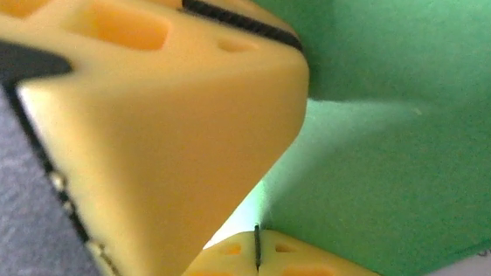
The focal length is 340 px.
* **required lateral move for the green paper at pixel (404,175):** Right.
